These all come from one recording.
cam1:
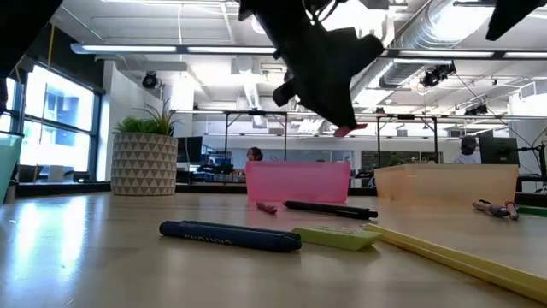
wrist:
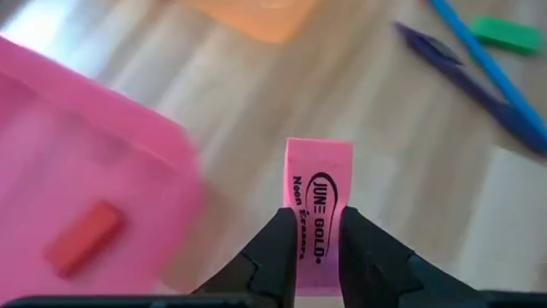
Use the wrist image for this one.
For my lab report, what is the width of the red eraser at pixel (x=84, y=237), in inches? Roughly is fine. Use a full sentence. The red eraser at pixel (x=84, y=237) has a width of 1 inch.
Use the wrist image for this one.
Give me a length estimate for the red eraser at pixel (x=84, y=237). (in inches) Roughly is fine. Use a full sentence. The overall length of the red eraser at pixel (x=84, y=237) works out to 2 inches.
